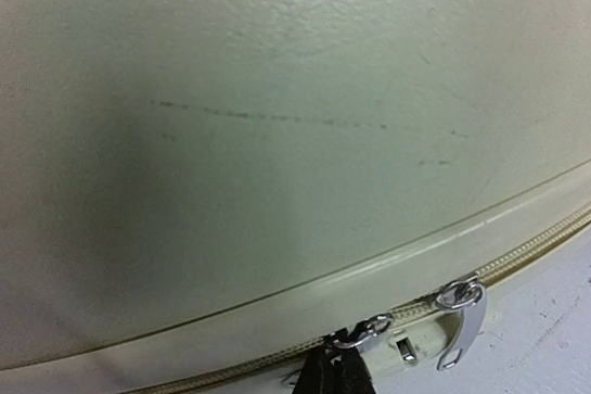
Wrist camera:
**If a horizontal line swept up the image from its bottom edge, which would it touch first, the zipper seen at (461, 299) or the luggage seen at (290, 130)?**
the zipper

**If the luggage seen at (290, 130) is struck on the side facing away from the zipper seen at (461, 299), which way does it get knocked from the camera's view, right or left?**
right

**If someone viewed this photo upside down, would the luggage seen at (290, 130) look lower than the zipper seen at (461, 299) to them?**
yes

**From the camera's view, which of the two is not the rightmost: the zipper seen at (461, 299) or the luggage seen at (290, 130)?**
the luggage

